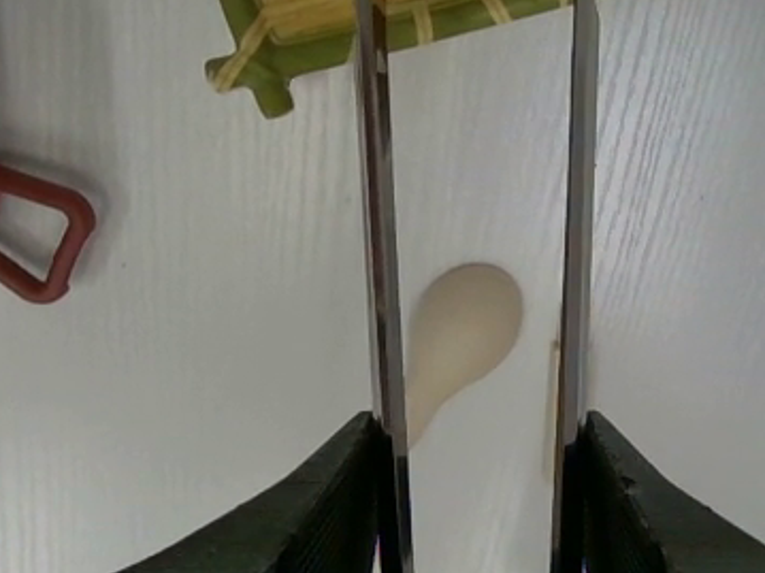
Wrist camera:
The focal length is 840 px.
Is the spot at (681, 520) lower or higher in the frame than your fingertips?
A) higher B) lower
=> B
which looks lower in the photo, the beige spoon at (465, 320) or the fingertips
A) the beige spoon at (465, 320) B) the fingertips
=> B
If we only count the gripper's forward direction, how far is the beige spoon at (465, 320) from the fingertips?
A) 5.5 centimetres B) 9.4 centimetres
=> B
